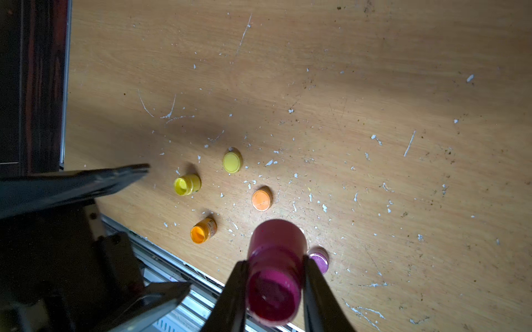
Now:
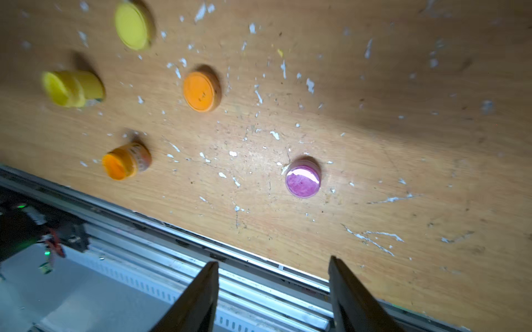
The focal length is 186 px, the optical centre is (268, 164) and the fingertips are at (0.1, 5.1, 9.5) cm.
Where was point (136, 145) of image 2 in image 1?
[211, 221]
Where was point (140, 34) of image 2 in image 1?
[235, 167]
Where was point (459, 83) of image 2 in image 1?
[403, 222]
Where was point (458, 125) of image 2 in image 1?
[406, 245]
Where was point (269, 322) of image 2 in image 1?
out of view
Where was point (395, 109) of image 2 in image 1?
[371, 229]
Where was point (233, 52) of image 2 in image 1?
[283, 183]
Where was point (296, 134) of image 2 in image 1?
[315, 232]
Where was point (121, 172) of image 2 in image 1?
[199, 238]
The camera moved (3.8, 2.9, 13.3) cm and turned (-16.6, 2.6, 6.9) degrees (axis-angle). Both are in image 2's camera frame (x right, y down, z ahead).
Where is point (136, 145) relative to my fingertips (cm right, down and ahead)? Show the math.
Same point in image 1: (211, 221)
Lens distortion: small
Corrected for the turn = (211, 221) rotated by (16.6, -2.6, -6.9) degrees = (209, 173)
Parallax in x = 209 - 136 = 73 px
Pixels from centre = 209 - 268 = -59 px
Depth = (focal length * move right - pixels from centre * move ahead) / parallax = (186 * 3.8 - (-59) * 13.3) / 73 = (706.8 - (-784.7)) / 73 = 1491.5 / 73 = 20.4 cm
Right of the camera ~ -14.6 cm
Down from the camera ~ -1.9 cm
From the fingertips = (right, down, depth) - fingertips = (-14.6, -1.9, 20.4) - (0.1, 5.1, 9.5) = (-14.7, -7.0, 10.9) cm
Is that point where the fingertips would close? no
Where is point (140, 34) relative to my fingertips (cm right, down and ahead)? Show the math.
Same point in image 1: (235, 167)
Lens distortion: small, but non-square pixels can throw off triangulation
Estimated depth ~ 16.1 cm
Right of the camera ~ -11.2 cm
Down from the camera ~ -10.5 cm
From the fingertips = (right, down, depth) - fingertips = (-11.2, -10.5, 16.1) - (0.1, 5.1, 9.5) = (-11.3, -15.6, 6.6) cm
Is that point where the fingertips would close? no
